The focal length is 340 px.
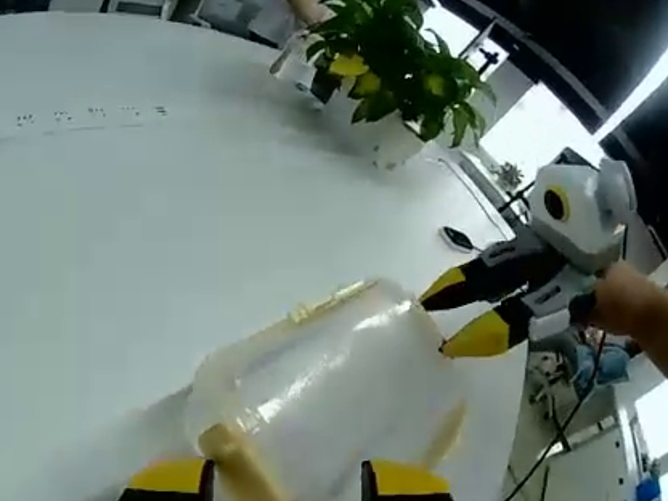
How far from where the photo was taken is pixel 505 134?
4.779 m

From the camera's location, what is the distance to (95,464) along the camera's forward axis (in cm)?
11.0

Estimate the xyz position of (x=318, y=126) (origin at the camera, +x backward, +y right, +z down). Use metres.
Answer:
(-0.640, -0.024, -0.246)

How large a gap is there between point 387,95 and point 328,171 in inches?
6.88

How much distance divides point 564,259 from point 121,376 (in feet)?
1.058

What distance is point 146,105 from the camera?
346mm

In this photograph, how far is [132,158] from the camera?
10.66 inches

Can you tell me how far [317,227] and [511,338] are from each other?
24.0 centimetres

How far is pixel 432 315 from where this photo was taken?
418mm

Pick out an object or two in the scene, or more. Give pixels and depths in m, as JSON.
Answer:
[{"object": "yellow latch", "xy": [257, 487], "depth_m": 0.099}]

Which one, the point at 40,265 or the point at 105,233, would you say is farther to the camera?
the point at 105,233

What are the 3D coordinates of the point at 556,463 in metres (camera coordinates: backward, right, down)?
(-2.127, 2.106, 1.752)

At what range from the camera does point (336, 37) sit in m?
0.530

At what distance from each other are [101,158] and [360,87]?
1.308 feet

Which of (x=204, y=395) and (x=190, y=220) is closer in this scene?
(x=204, y=395)

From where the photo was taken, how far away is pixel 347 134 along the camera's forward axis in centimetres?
61.0

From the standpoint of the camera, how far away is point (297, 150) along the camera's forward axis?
0.495 meters

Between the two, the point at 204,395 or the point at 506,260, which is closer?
the point at 204,395
